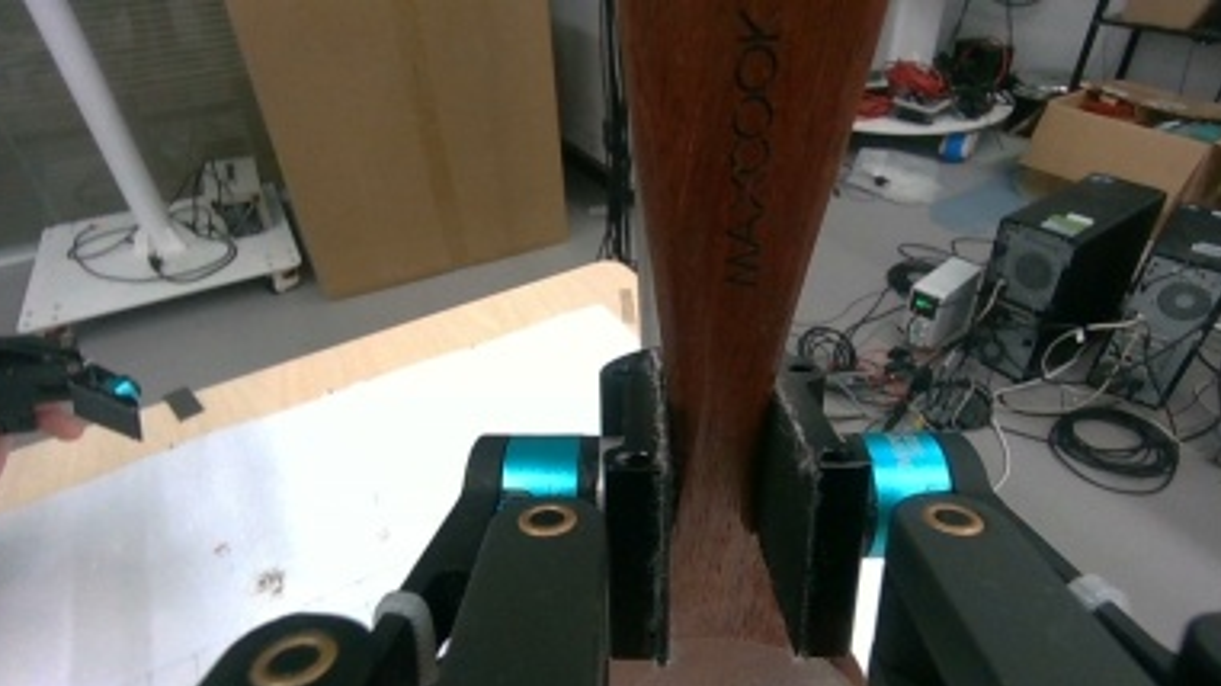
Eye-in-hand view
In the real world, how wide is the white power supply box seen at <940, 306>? About 0.147 metres
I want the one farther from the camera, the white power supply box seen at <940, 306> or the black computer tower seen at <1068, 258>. The white power supply box
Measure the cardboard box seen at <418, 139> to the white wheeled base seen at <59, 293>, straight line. About 1.034 metres
